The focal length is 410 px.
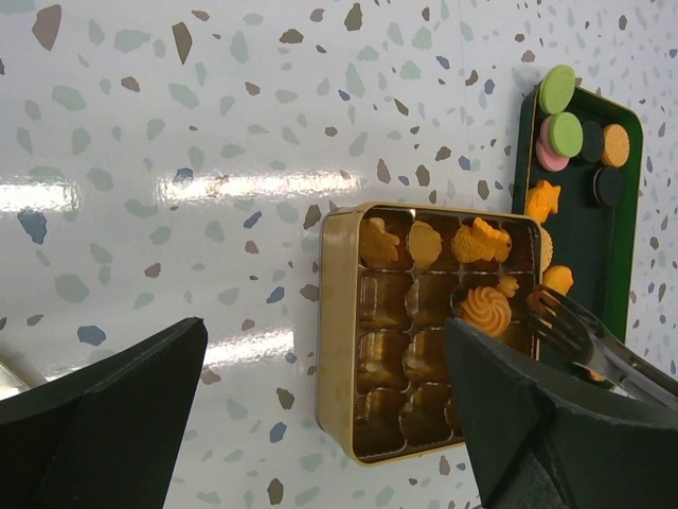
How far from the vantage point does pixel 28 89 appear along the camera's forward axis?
0.24 m

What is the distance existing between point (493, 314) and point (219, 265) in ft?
0.68

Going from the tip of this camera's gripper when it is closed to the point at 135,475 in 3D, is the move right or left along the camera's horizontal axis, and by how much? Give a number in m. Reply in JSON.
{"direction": "left", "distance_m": 0.042}

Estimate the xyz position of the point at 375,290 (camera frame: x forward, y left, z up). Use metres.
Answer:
(0.324, -0.023, -0.025)

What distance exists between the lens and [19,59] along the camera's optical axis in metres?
0.23

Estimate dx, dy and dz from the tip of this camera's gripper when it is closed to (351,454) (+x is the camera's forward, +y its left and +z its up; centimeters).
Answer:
(12.1, -1.2, -10.4)

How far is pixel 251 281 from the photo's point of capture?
0.30 meters

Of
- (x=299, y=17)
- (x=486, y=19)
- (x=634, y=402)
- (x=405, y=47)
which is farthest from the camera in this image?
(x=486, y=19)

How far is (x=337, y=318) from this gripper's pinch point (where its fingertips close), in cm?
13.7

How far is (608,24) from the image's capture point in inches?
18.49

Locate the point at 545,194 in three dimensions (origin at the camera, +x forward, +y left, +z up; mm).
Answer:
(402, -195, 62)

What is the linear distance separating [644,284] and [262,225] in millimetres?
493

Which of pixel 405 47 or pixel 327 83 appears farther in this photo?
pixel 405 47

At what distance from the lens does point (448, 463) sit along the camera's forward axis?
38.3 centimetres

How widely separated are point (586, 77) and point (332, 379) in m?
0.43

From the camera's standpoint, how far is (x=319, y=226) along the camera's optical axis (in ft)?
1.04

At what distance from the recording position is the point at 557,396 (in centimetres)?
7.8

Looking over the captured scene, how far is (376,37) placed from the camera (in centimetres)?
33.6

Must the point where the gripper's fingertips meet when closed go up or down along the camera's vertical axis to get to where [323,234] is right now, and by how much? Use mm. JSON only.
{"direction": "up", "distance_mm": 42}

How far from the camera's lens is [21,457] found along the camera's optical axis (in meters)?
0.06

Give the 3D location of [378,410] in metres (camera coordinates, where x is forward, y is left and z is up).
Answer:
(0.318, -0.025, -0.118)

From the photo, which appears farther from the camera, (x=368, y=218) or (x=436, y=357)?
(x=436, y=357)

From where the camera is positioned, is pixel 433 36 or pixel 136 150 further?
pixel 433 36

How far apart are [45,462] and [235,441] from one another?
249 mm

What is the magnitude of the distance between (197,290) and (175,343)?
0.17 meters

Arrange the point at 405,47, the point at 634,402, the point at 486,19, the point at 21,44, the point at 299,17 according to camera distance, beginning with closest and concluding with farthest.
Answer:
the point at 634,402 < the point at 21,44 < the point at 299,17 < the point at 405,47 < the point at 486,19

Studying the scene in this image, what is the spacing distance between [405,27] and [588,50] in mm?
248
